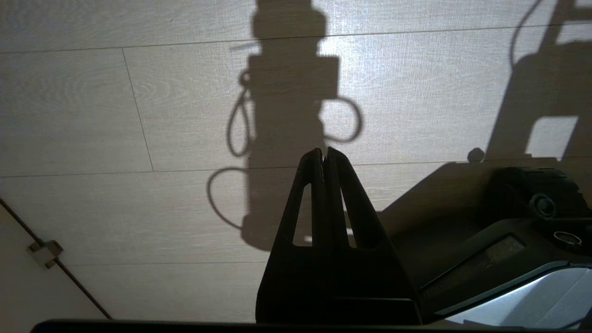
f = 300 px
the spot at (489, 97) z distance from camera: 444 mm
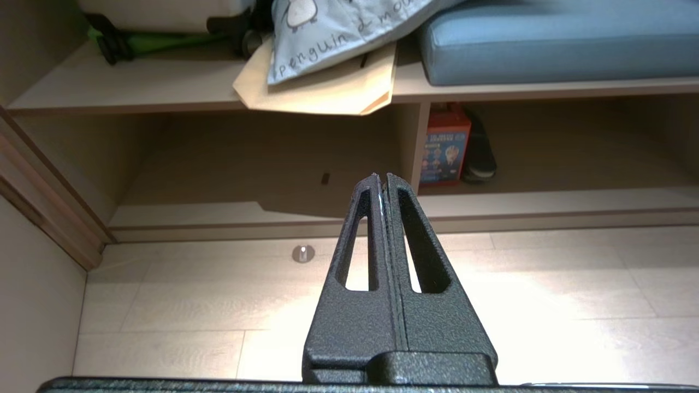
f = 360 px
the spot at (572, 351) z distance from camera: 739 mm
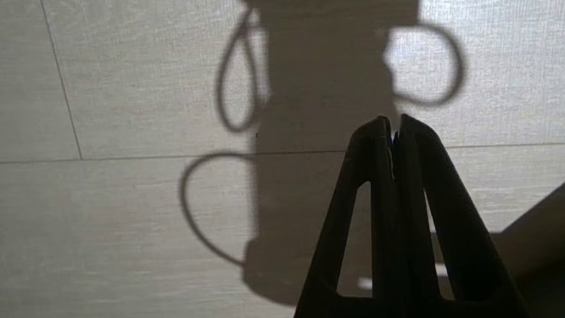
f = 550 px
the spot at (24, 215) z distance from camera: 566 mm
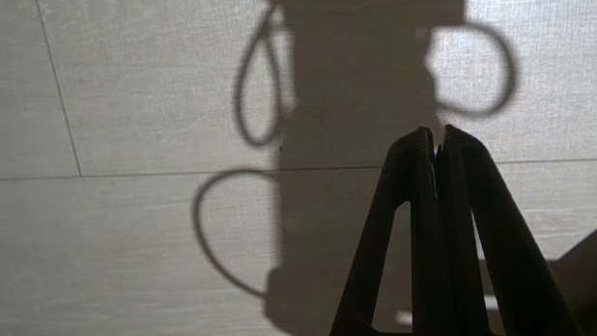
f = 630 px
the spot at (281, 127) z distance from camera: 491 mm
